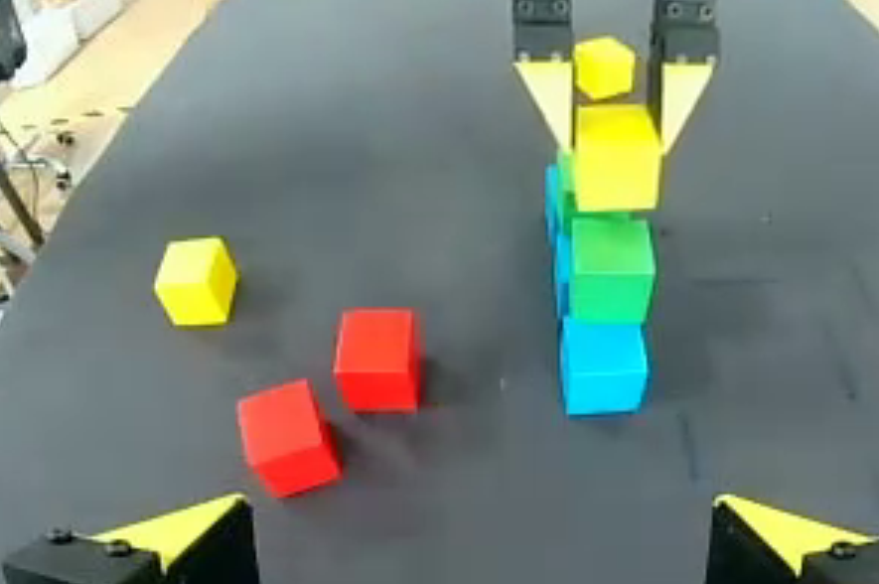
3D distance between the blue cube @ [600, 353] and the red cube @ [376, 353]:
3 in
